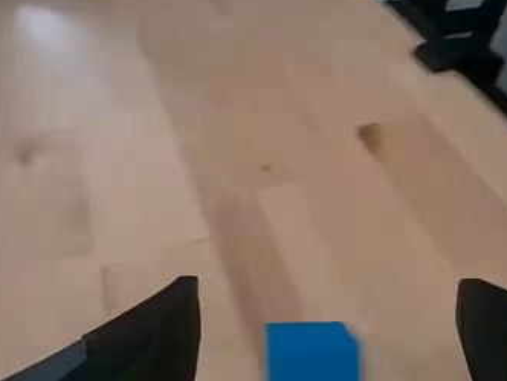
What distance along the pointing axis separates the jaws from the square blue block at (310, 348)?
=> Around 46 millimetres to go.
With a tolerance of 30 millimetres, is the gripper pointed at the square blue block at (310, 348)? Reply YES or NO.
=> NO
